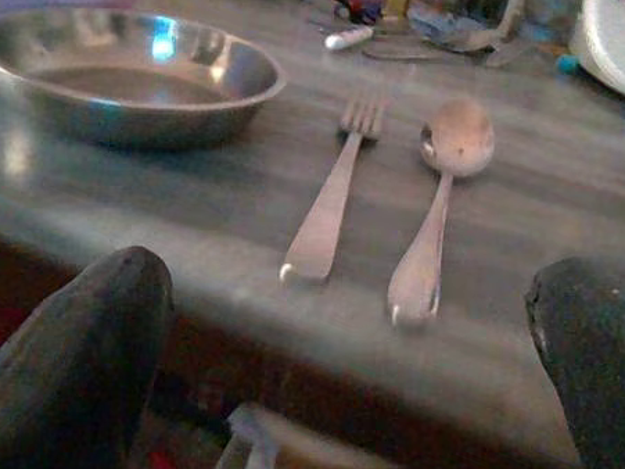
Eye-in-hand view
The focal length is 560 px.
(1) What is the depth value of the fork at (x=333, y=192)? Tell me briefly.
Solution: Maybe 0.233 m.
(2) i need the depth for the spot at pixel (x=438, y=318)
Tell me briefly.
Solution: Close to 0.187 m.
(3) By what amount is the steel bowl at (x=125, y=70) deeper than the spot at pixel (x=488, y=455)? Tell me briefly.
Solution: I'd say 0.131 m.
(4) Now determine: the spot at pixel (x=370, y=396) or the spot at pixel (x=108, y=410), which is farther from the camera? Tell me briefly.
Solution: The spot at pixel (x=370, y=396) sits farther back.
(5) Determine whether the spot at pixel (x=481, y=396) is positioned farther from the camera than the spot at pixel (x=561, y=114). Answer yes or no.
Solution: no
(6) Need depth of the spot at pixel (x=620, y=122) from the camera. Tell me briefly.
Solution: Its depth is about 0.464 m.
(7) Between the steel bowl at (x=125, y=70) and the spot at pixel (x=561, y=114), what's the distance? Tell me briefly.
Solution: Close to 0.333 m.
